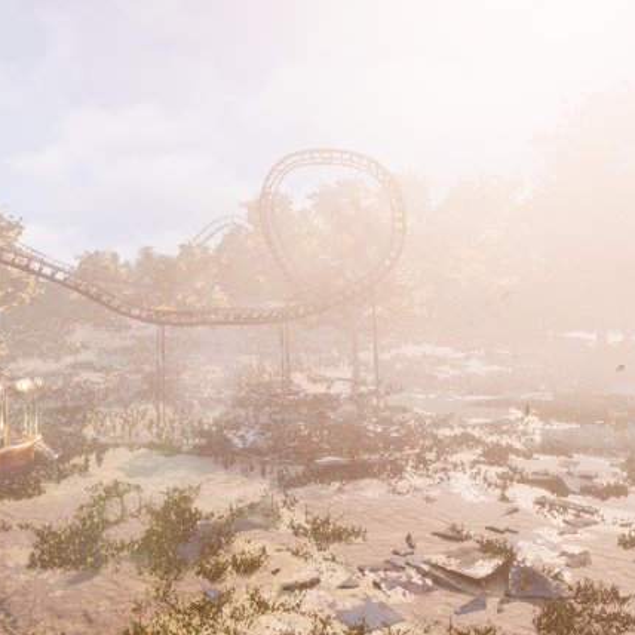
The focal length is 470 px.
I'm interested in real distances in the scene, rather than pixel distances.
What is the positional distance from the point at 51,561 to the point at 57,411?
95.0ft

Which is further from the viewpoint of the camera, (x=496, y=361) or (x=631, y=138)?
(x=631, y=138)

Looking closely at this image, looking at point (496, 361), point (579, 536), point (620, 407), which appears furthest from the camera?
point (496, 361)

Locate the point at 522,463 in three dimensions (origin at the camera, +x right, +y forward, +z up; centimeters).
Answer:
(1126, 2791, -810)

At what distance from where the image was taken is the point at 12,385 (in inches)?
1009

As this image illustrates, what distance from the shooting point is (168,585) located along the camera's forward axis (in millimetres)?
13179

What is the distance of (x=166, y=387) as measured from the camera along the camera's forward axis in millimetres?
50216

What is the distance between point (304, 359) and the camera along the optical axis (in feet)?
220

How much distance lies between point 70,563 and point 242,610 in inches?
245

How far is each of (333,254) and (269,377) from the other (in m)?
17.4

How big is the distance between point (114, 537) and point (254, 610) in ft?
24.3

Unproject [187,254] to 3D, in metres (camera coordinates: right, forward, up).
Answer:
(-16.41, 57.90, 7.90)

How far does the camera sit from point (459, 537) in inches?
686

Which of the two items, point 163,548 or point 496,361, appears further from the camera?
point 496,361

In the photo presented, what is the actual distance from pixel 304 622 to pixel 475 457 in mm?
18355

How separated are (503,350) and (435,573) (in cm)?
6519

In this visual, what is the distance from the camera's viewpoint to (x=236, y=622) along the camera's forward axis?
11767mm

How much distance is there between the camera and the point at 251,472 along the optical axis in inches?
1016

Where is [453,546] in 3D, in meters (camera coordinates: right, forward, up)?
(4.55, 17.01, -7.84)

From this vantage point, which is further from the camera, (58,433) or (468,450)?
(58,433)

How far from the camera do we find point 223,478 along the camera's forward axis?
24.7m

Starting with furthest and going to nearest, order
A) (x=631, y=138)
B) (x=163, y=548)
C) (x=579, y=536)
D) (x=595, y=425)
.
(x=631, y=138), (x=595, y=425), (x=579, y=536), (x=163, y=548)

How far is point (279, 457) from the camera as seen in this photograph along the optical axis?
28281 millimetres
